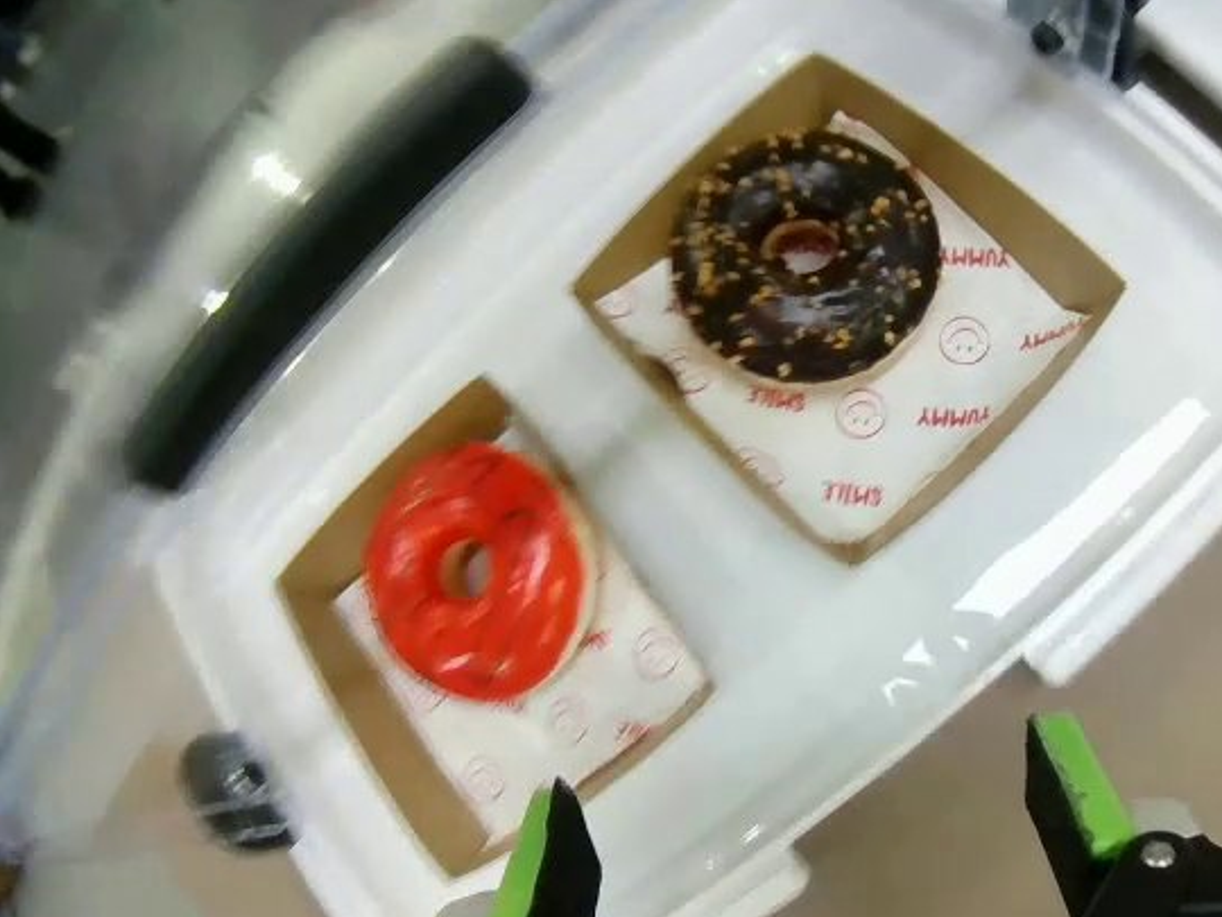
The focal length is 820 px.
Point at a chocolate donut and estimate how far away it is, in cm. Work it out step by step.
Position in the image: (799, 193)
Edges: (670, 255), (937, 255)
Size in the image = 937 − 670 = 267 px
Actual size ≈ 8.9 cm
Depth = focal length × actual size / size in the image = 820 × 8.9 / 267 = 27.3 cm
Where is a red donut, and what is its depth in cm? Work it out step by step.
Position in the image: (487, 646)
Edges: (400, 482), (558, 666)
Size in the image = √((558 − 400)² + (666 − 482)²) = 243 px
Actual size ≈ 8.8 cm
Depth = focal length × actual size / size in the image = 820 × 8.8 / 243 = 29.7 cm
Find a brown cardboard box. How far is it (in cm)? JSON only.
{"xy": [815, 91], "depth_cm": 27.1}
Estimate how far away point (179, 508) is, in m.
0.341
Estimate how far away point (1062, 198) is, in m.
0.266
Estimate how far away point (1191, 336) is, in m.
0.253
